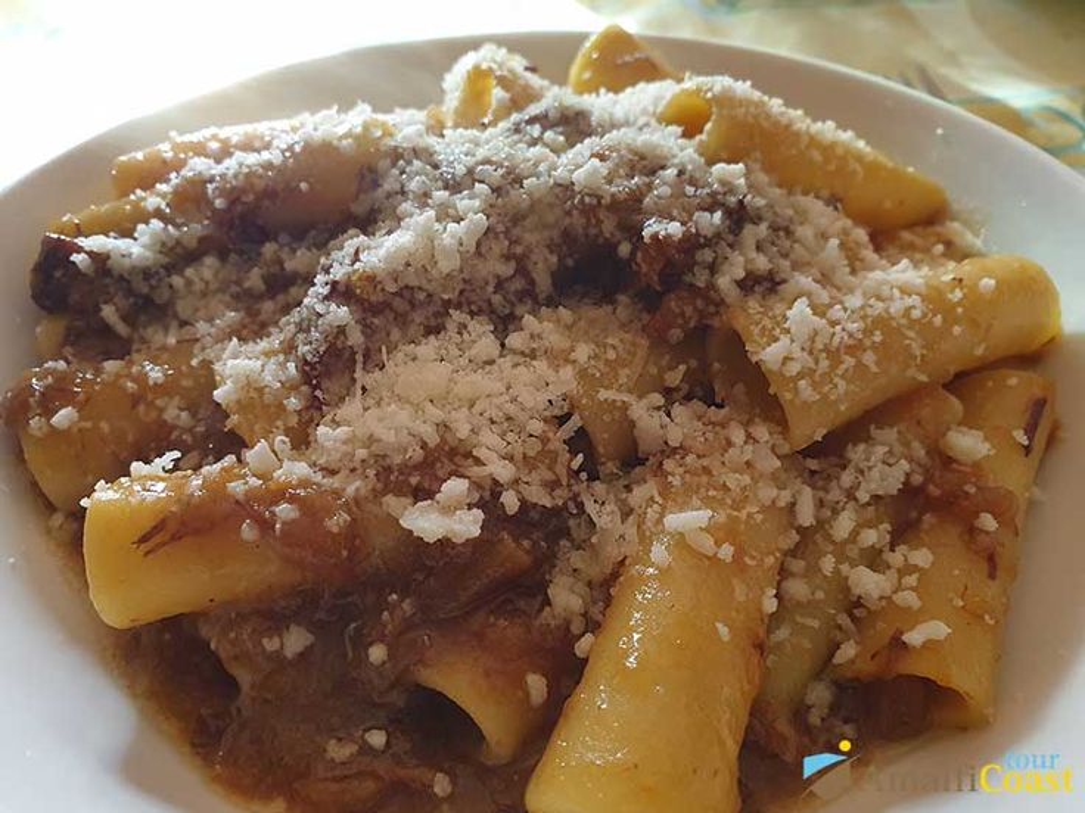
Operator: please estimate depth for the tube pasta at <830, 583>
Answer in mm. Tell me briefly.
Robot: Around 192 millimeters.
